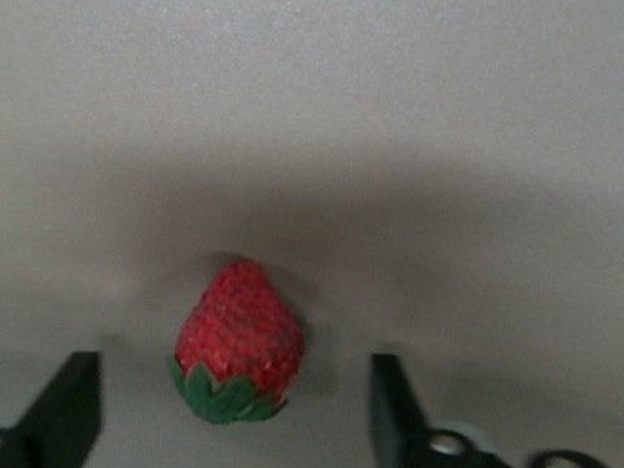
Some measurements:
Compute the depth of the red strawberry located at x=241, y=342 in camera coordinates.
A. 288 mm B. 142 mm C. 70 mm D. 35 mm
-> B
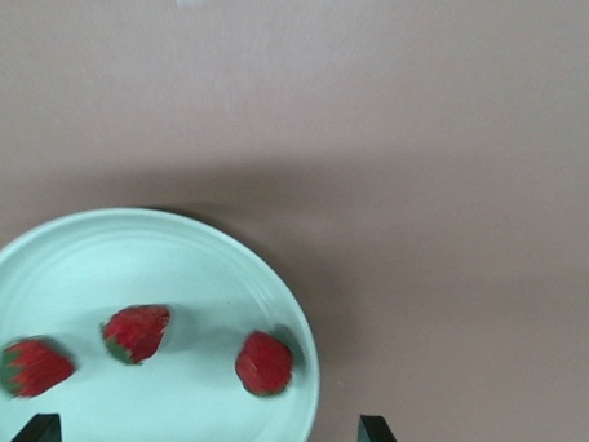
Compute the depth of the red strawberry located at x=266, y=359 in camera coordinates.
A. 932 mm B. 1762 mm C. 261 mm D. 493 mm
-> C
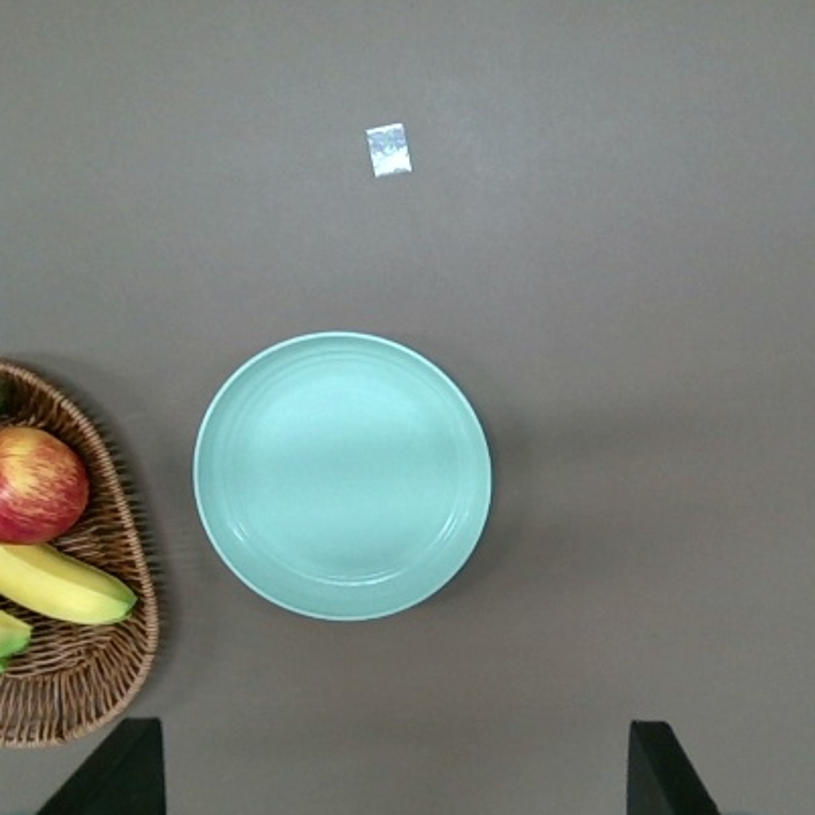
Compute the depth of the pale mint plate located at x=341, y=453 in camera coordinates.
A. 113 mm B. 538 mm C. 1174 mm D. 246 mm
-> B
